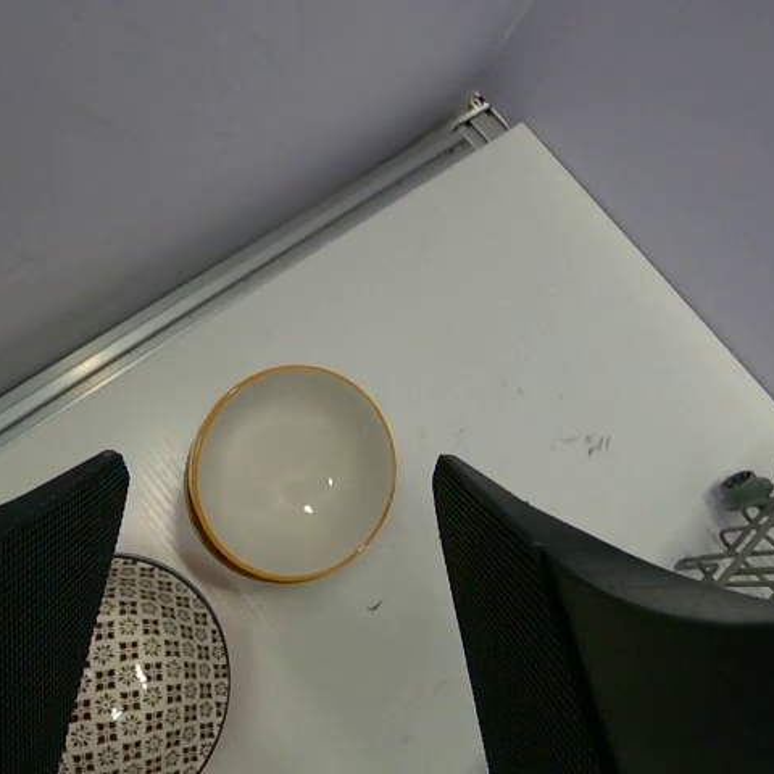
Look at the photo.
I need to move sideways to line up with the cream bowl @ <329, 423>, and the move is 20 mm right.
The side offset from the fingertips to the dark patterned bowl @ <152, 669> works out to 70 mm left.
The distance between the camera and the dark patterned bowl @ <152, 669> comes out to 317 mm.
Along where the gripper points, the separation between its tips and the cream bowl @ <329, 423> is 134 mm.
